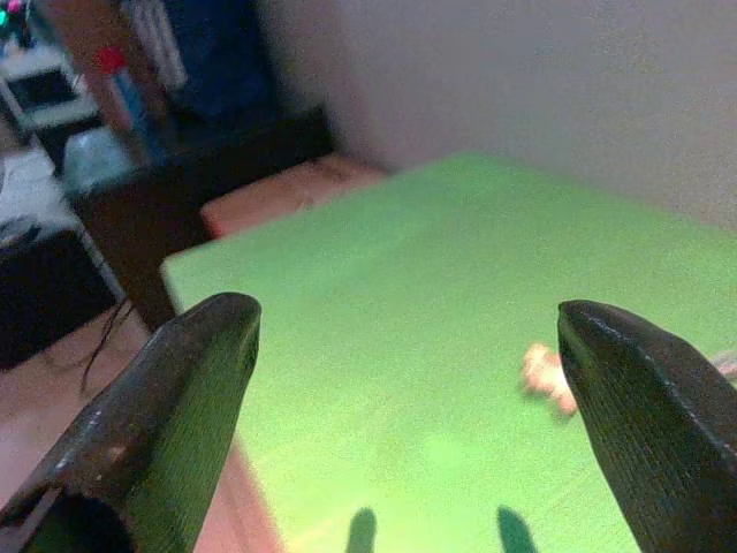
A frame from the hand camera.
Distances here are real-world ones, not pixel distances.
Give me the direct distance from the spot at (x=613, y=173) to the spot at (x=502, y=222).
approx. 13.1 centimetres
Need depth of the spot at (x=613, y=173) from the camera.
approx. 49.8 centimetres
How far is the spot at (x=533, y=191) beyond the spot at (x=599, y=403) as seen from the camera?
approx. 45.9 centimetres
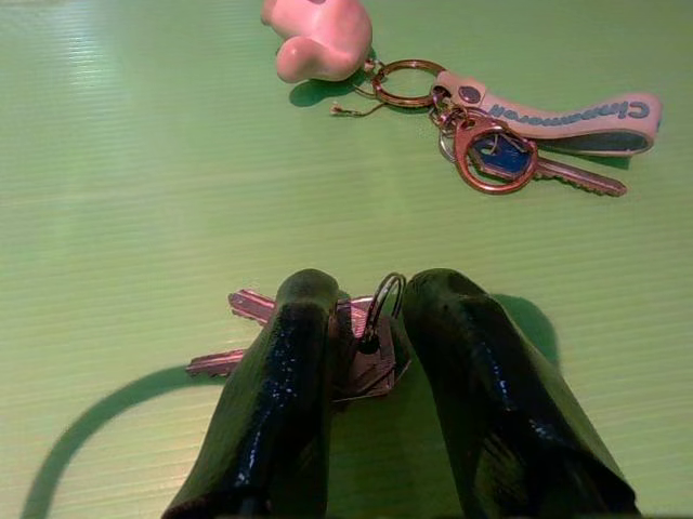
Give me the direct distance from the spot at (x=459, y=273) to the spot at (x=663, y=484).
approx. 6.3 centimetres
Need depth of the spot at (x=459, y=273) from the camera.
approx. 11.8 centimetres
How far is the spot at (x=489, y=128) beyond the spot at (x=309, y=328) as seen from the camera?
approx. 5.5 centimetres
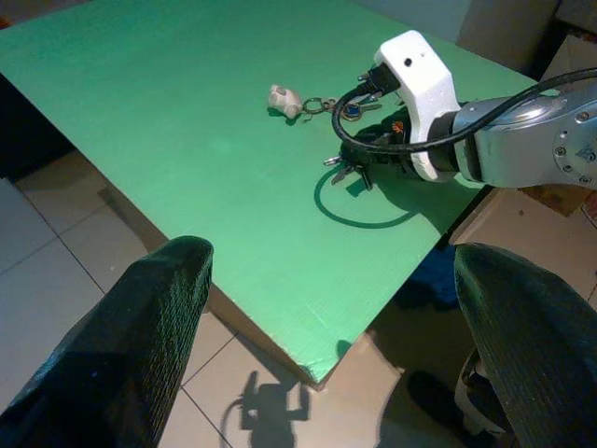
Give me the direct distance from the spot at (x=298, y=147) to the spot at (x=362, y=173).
approx. 7.4 centimetres
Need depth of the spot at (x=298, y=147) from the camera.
approx. 39.8 centimetres
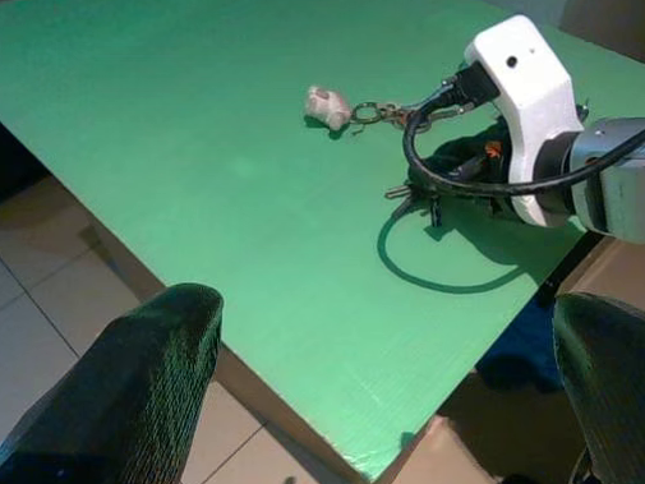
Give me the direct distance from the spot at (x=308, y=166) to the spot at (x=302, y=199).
approx. 3.5 centimetres
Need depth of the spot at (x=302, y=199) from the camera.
approx. 38.8 centimetres
